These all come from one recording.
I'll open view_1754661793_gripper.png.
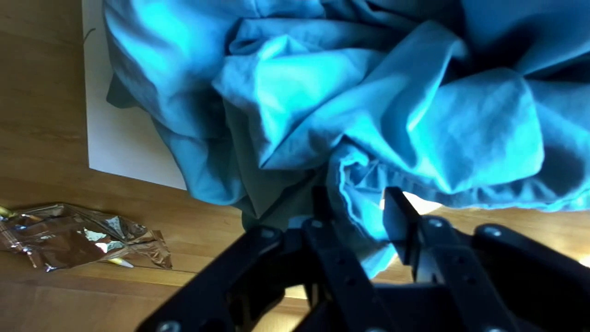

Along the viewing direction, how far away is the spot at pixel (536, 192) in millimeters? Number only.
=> 145
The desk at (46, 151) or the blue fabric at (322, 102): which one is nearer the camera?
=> blue fabric
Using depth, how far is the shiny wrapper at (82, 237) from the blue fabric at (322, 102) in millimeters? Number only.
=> 323
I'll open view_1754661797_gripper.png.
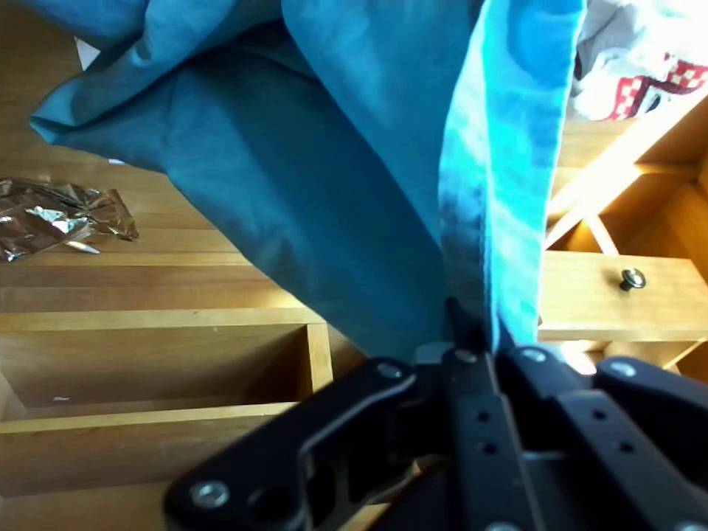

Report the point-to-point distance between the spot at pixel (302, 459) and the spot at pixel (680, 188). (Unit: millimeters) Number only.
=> 687
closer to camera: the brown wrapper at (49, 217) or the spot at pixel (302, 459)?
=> spot at pixel (302, 459)
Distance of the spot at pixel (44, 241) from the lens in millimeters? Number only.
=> 572
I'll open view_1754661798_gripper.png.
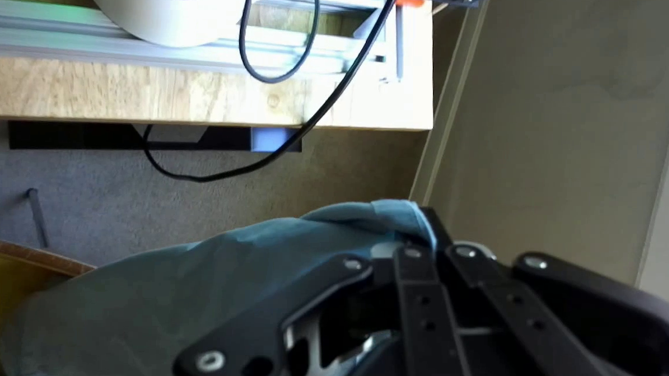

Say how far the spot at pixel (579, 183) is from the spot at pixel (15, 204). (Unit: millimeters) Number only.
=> 1276
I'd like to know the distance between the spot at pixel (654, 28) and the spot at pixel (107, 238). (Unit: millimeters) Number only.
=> 1297
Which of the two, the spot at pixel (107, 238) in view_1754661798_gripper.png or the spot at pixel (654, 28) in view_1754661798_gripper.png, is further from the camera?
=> spot at pixel (107, 238) in view_1754661798_gripper.png
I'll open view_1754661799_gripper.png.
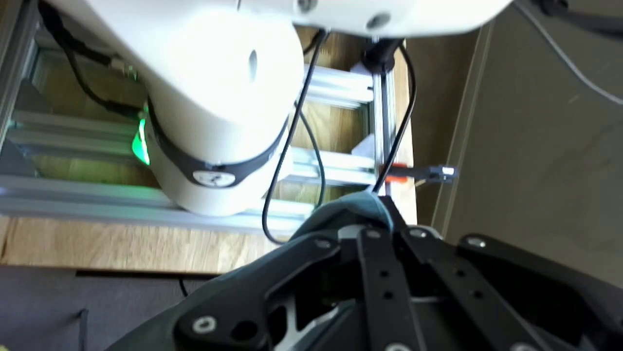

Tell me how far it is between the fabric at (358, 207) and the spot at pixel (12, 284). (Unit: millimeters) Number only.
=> 1231
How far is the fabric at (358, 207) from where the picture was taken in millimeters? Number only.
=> 158
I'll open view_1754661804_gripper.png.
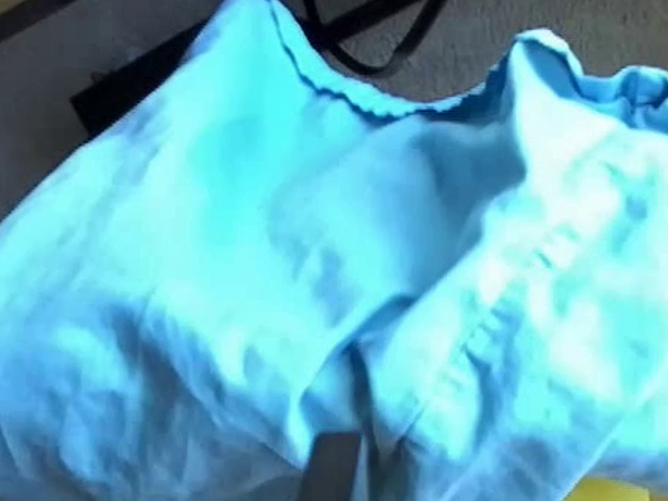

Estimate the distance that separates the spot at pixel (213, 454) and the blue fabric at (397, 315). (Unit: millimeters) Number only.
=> 68
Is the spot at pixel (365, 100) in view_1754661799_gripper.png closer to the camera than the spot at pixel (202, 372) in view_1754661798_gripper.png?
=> no
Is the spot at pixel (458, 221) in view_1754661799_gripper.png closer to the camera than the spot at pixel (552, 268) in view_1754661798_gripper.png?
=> no
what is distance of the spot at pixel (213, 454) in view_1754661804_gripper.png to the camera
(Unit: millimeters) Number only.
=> 323
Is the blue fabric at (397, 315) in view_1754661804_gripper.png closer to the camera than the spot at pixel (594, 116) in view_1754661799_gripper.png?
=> yes
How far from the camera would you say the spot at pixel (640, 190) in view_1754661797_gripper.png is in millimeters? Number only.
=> 638
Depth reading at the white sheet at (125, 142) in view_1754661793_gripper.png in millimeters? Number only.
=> 279
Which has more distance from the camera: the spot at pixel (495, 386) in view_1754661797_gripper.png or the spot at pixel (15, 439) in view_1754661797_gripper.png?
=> spot at pixel (15, 439) in view_1754661797_gripper.png
